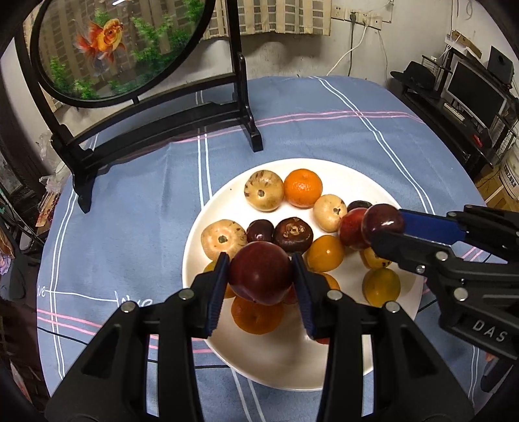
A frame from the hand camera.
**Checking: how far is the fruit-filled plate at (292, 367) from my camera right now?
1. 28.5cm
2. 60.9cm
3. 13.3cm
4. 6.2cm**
3.

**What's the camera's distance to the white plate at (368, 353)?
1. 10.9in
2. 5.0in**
2.

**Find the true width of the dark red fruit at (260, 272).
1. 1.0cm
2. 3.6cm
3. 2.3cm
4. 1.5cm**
2.

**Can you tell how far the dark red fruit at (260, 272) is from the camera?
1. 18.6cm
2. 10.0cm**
2.

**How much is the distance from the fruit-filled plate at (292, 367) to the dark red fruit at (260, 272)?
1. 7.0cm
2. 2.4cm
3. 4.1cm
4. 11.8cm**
4.

